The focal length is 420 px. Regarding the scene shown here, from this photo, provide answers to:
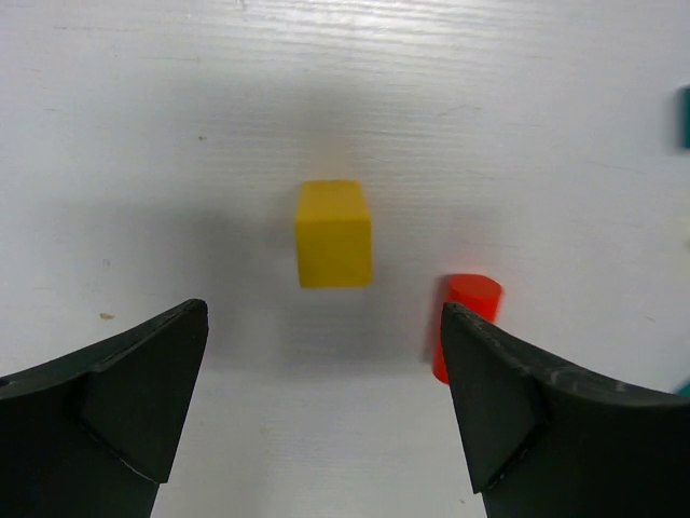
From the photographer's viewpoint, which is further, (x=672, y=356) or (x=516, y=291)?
(x=672, y=356)

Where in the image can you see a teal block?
[686, 117]

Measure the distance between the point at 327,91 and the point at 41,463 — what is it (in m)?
0.145

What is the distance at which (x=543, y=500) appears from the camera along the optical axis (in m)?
0.076

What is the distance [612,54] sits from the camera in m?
0.161

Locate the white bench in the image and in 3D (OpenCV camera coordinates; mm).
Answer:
(162,130), at (-70, -53, 168)

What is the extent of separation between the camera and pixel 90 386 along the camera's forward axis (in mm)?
82

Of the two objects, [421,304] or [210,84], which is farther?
[421,304]

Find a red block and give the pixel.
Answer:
(472,308)

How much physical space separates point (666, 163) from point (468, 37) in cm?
10.4

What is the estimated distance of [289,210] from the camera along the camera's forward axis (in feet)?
0.606

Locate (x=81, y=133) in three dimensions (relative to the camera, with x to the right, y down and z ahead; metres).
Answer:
(-0.102, -0.052, 0.168)

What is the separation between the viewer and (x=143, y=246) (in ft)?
0.623

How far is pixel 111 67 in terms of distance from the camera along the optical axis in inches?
6.21

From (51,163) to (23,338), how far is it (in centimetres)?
9.5

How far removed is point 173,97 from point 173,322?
3.63 inches

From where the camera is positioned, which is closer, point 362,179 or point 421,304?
point 362,179

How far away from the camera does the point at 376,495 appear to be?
0.878 ft

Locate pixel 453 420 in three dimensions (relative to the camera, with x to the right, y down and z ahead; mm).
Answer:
(67, 90, 241)

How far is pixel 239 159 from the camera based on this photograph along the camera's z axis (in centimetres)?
17.4

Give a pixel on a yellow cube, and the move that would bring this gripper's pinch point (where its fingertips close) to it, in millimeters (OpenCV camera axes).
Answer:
[334, 234], offset (5, -26, -13)
